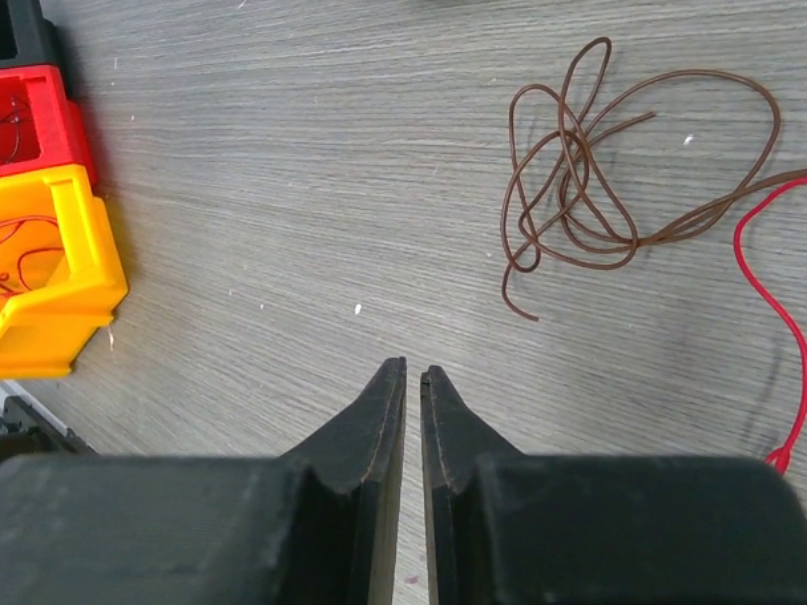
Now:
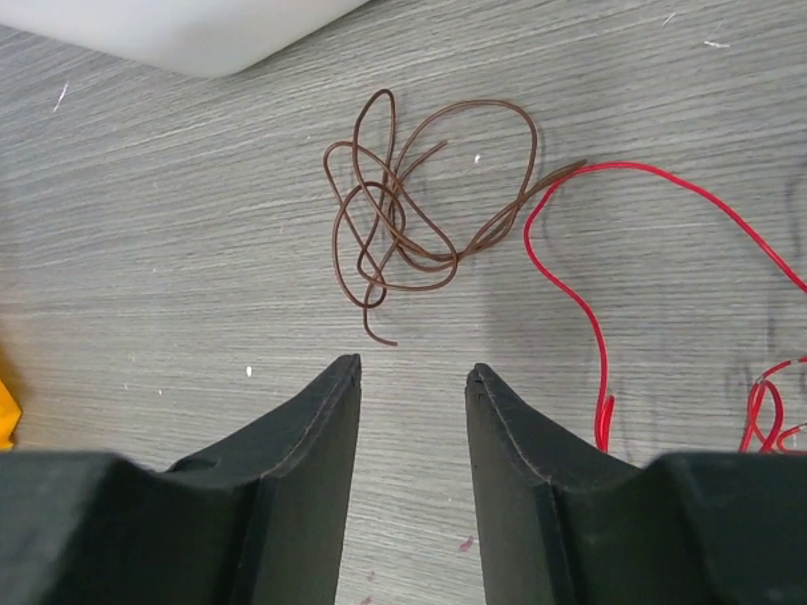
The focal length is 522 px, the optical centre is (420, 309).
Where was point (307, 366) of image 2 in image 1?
[422, 320]
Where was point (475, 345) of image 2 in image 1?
[622, 346]
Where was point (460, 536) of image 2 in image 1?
hidden
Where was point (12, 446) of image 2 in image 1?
[112, 320]
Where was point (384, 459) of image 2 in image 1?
hidden
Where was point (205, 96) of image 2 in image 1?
[393, 17]
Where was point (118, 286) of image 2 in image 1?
[251, 192]
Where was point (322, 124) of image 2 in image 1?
[513, 68]
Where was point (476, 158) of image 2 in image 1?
[687, 139]
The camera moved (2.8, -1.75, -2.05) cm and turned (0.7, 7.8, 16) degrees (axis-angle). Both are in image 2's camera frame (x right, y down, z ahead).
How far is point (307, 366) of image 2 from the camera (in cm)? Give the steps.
Match in image 1: (422, 320)
Lens distortion: small
Without the rotation = (422, 320) rotated by (-0.7, -7.8, -16) degrees = (355, 335)
Shift in x = 355 - 307 = 48 px
Pixels from centre = 355 - 420 = -65 px
Depth = (focal length * move right - pixels from centre * move ahead) / shift = (522 * 2.8 - (-65) * (-2.05)) / 48 = (1461.6 - 133.25) / 48 = 1328.35 / 48 = 27.7 cm
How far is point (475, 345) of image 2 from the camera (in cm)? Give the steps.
Match in image 1: (622, 346)
Lens distortion: small
Without the rotation = (622, 346) rotated by (-0.7, -7.8, -16) degrees = (548, 305)
Shift in x = 548 - 475 = 73 px
Pixels from centre = 548 - 420 = 128 px
Depth = (focal length * move right - pixels from centre * move ahead) / shift = (522 * 2.8 - 128 * (-2.05)) / 73 = (1461.6 - (-262.4)) / 73 = 1724 / 73 = 23.6 cm
